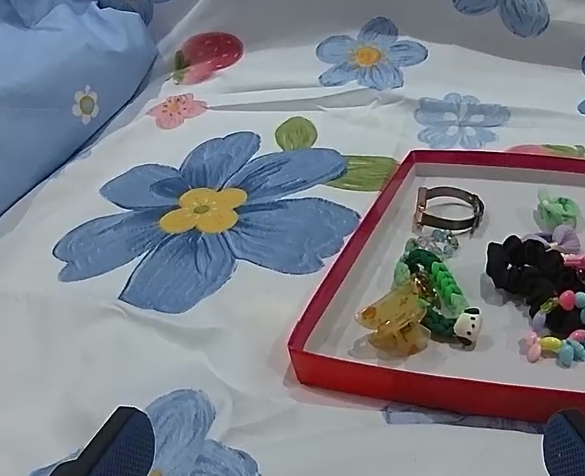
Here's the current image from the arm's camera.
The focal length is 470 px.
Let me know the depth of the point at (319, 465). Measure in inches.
6 inches
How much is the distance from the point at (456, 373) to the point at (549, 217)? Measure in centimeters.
18 centimeters
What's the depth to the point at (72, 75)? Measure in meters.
0.55 meters
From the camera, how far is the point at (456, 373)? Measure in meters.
0.24 meters
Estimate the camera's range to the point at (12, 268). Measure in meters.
0.39 meters
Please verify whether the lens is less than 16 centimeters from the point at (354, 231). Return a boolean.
false
